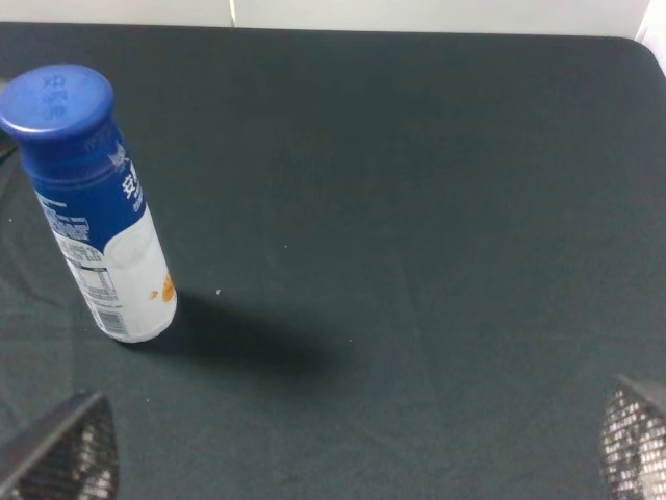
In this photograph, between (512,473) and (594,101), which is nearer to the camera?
(512,473)

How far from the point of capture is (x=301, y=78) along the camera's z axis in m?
0.599

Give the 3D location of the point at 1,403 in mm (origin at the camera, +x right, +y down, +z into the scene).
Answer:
(-196, 90, 377)

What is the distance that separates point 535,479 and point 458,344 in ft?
0.307

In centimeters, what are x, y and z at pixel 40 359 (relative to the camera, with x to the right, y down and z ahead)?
(-18.2, 6.7, 39.6)

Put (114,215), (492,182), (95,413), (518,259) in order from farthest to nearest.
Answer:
(492,182) → (518,259) → (114,215) → (95,413)

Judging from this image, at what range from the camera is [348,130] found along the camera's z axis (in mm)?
553

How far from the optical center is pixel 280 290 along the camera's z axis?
0.439 metres

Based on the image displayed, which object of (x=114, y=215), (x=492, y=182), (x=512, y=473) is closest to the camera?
(x=114, y=215)

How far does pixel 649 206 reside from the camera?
0.508 m

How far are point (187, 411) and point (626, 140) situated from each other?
434mm

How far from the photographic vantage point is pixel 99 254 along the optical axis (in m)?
0.331

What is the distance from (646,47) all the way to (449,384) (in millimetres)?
487

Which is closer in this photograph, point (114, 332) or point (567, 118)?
point (114, 332)

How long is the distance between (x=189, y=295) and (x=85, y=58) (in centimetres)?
30.3

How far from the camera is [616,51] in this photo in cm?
65.1

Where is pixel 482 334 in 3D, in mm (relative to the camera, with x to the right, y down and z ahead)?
(98, 56, 423)

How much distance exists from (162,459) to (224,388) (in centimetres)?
5.4

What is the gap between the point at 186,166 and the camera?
1.689ft

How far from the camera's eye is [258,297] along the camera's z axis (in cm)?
43.4

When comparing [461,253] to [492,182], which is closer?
[461,253]

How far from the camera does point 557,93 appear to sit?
0.601m

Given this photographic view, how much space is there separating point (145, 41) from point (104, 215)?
373mm
